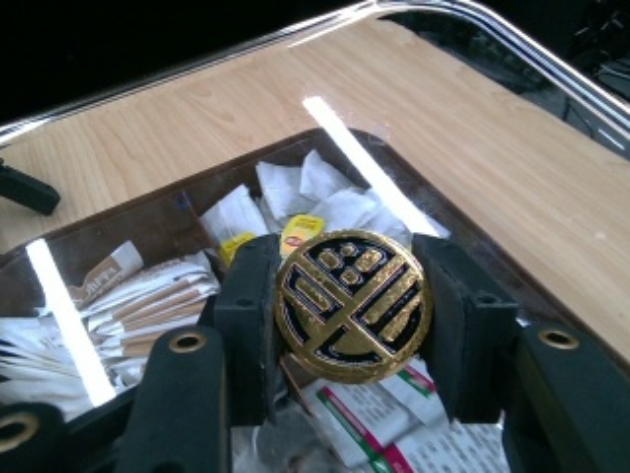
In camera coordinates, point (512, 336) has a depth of 0.074 m.
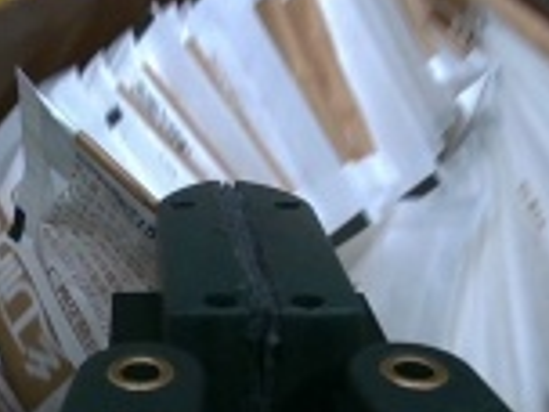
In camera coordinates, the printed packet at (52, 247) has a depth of 0.143 m.
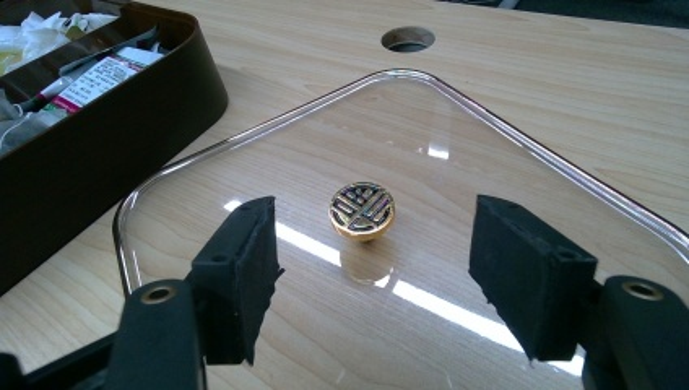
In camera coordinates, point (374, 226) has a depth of 0.169 m.
